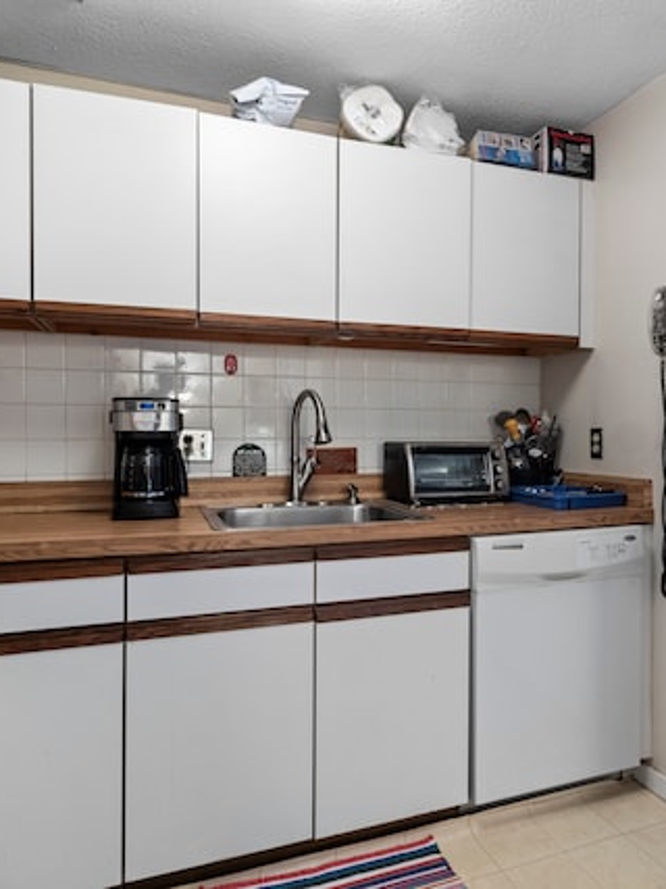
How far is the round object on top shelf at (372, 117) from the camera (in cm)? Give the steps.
Edge pixels: (340, 114), (405, 114)
True size ≈ 20.8 cm
Size in pixels = 405 - 340 = 65 px
Focal length ≈ 630 px
Depth = focal length * true size / size in pixels = 630 * 20.8 / 65 = 201.6 cm
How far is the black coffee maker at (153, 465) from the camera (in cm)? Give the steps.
Edge pixels: (147, 395), (150, 519)
True size ≈ 36.9 cm
Size in pixels = sqrt((150 - 147)^2 + (519 - 395)^2) = 124 px
Depth = focal length * true size / size in pixels = 630 * 36.9 / 124 = 187.5 cm
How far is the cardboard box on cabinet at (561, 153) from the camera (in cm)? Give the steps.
Edge pixels: (535, 150), (595, 150)
True size ≈ 21.7 cm
Size in pixels = 595 - 535 = 60 px
Depth = focal length * true size / size in pixels = 630 * 21.7 / 60 = 227.8 cm
